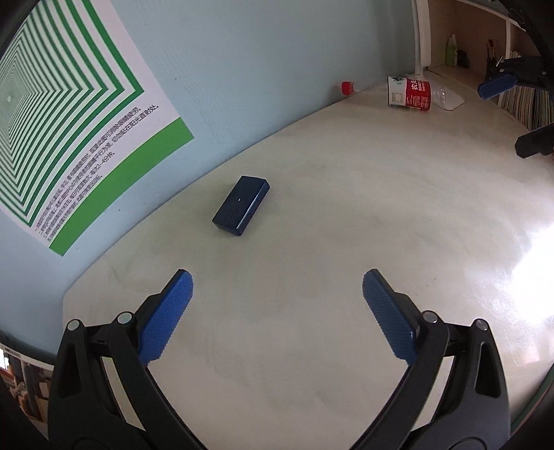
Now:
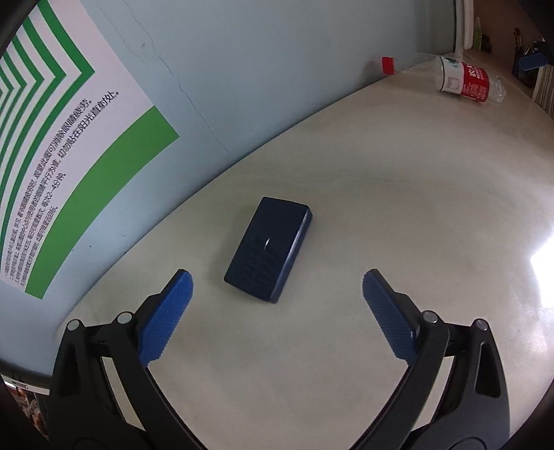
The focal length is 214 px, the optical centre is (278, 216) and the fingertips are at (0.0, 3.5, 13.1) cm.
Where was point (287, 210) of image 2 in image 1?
[254, 183]
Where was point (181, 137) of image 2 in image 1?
[196, 138]
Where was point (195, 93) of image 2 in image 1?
[207, 109]
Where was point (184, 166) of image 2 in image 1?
[196, 158]
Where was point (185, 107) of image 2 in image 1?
[200, 119]
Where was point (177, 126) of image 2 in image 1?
[193, 131]
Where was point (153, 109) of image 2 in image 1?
[179, 119]
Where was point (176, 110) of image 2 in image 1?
[194, 120]
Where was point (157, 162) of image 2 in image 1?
[178, 154]
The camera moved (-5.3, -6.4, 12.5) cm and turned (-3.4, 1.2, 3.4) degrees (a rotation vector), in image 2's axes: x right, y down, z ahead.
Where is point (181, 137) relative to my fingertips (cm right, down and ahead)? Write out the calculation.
Match in image 1: (196, 138)
Lens distortion: too large to triangulate
Depth by eye ≈ 27.4 cm
Right of the camera ≈ -14.1 cm
Down from the camera ≈ -11.5 cm
From the fingertips = (right, down, depth) − fingertips = (-14.1, -11.5, 27.4) − (0.0, 3.5, 13.1) = (-14.1, -15.0, 14.3) cm
Would closing now pinch that exact spot? no
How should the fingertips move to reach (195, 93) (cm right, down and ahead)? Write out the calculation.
Match in image 1: (207, 109)
Lens distortion: too large to triangulate
Depth by eye ≈ 24.1 cm
Right of the camera ≈ -11.3 cm
Down from the camera ≈ -16.9 cm
From the fingertips = (right, down, depth) − fingertips = (-11.3, -16.9, 24.1) − (0.0, 3.5, 13.1) = (-11.3, -20.4, 11.0) cm
Would closing now pinch that exact spot? no
